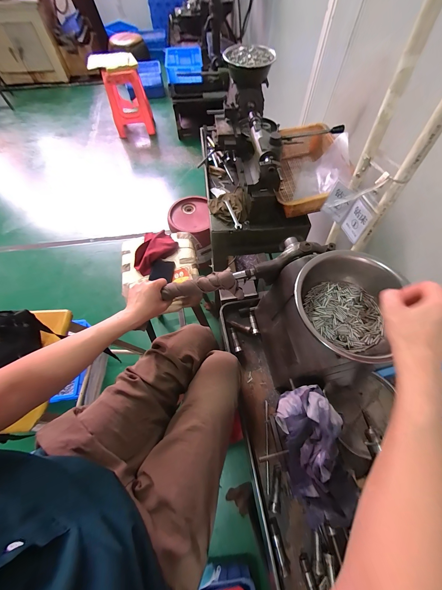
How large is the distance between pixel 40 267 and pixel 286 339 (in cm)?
196.0

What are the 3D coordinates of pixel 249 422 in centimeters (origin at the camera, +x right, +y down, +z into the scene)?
(7.5, 32.9, 56.8)

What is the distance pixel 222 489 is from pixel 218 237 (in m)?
1.140

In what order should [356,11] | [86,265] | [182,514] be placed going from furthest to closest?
[86,265], [356,11], [182,514]

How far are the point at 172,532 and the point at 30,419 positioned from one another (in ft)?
1.409

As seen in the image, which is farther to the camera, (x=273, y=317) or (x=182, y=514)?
(x=273, y=317)

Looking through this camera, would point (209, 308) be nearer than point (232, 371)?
No

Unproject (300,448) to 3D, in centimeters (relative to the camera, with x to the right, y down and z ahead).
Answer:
(12.3, 23.6, 33.6)

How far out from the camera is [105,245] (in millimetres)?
1754

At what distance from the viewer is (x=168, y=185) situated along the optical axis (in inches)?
86.54

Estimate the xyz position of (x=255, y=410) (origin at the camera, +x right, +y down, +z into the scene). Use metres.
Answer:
(0.090, 0.299, 0.568)

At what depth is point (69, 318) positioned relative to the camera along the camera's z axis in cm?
68.8

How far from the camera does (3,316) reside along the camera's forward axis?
52.4 cm

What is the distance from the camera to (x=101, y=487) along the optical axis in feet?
1.067

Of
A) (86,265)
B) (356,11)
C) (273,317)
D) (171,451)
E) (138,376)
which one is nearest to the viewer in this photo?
(171,451)

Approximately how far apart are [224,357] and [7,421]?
365 millimetres

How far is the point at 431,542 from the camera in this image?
14.8cm

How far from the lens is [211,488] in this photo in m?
0.383

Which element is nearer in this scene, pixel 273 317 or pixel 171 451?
pixel 171 451

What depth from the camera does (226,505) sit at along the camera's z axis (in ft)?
3.247

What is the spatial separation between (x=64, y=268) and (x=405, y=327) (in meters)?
2.034

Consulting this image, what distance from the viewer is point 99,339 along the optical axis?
396 millimetres

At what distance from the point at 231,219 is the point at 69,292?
137.8 centimetres
